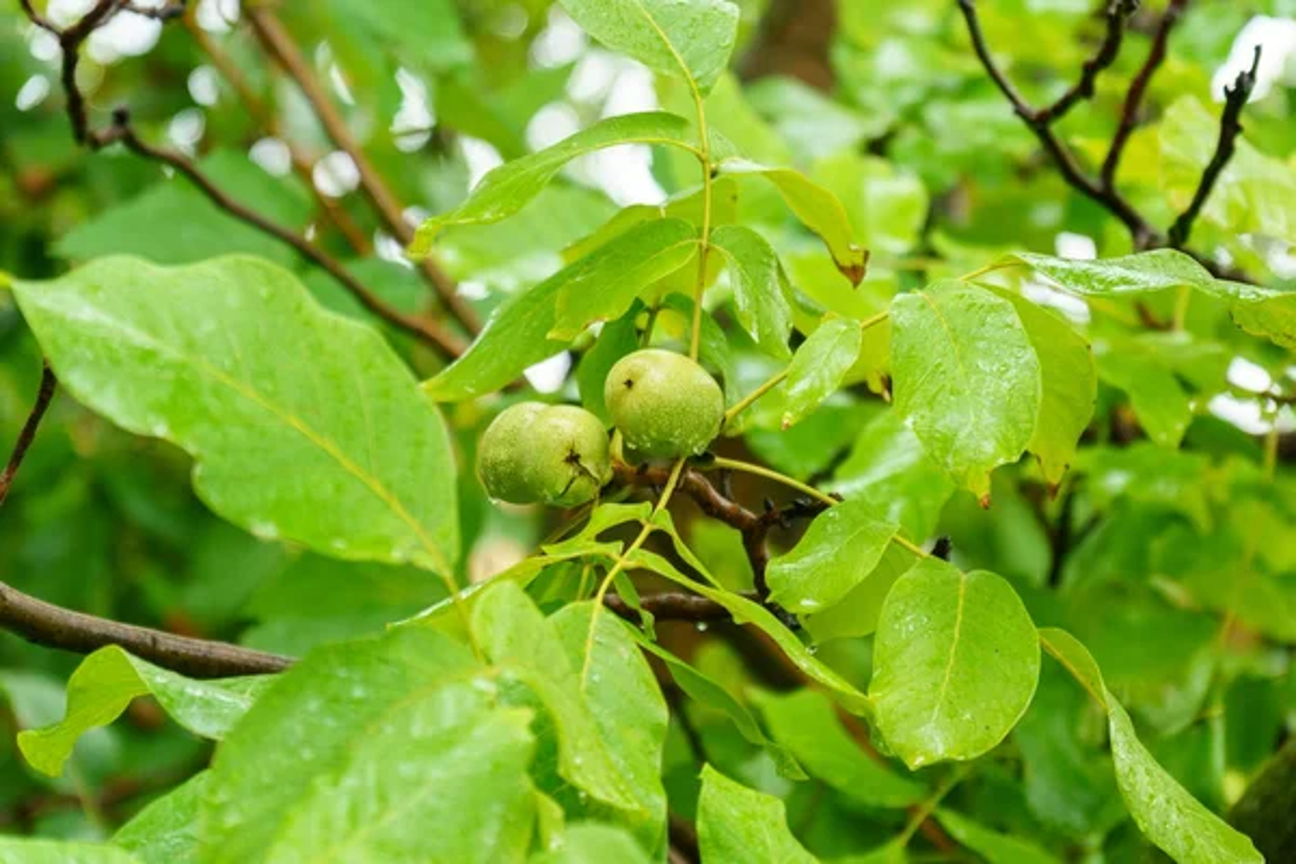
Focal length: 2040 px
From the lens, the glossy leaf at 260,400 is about 49.6 cm away.
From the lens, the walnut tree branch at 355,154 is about 117.9 cm away.
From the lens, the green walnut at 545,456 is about 61.1 cm away.
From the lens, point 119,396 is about 48.1 cm away.
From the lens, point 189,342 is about 49.1 cm away.
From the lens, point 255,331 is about 49.7 cm away.
